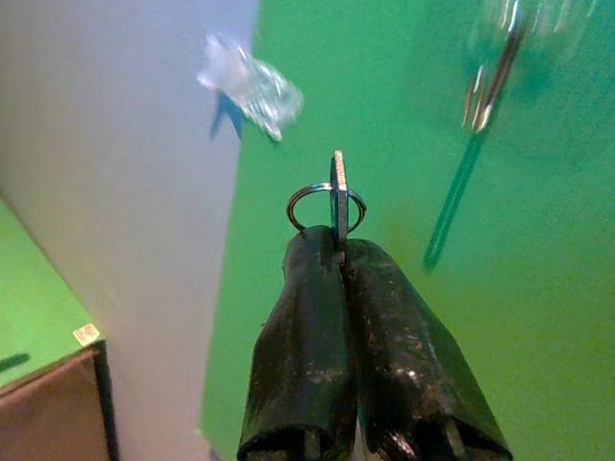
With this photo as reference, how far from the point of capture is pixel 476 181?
0.117 m

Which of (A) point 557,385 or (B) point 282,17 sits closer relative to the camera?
(A) point 557,385

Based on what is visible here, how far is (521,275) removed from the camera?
11.4cm

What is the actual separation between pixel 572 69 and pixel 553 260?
0.163ft

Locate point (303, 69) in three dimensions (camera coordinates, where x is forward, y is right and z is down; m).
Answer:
(0.156, -0.002, -0.063)

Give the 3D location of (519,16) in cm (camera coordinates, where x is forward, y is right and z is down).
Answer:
(10.0, 5.5, -5.4)

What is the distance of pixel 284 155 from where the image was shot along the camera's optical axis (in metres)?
0.175

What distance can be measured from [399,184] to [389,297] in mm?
73

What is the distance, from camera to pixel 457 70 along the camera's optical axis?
114mm

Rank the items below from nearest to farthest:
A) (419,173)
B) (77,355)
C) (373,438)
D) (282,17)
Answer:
1. (373,438)
2. (419,173)
3. (282,17)
4. (77,355)

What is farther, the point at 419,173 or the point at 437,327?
the point at 419,173

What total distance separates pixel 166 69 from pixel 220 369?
0.198 metres

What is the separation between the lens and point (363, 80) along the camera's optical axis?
0.138 metres

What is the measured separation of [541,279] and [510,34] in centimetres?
6.8

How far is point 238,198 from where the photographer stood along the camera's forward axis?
0.685ft

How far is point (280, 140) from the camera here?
0.175 metres

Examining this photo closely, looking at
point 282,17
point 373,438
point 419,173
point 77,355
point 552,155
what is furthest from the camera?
point 77,355

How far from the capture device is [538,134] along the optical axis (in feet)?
0.339

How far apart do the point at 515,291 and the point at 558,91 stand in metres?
0.056

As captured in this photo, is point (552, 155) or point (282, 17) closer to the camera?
point (552, 155)

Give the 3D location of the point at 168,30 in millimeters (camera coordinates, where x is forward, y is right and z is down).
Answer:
(229, -82, -116)

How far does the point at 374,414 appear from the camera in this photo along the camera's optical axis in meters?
0.060
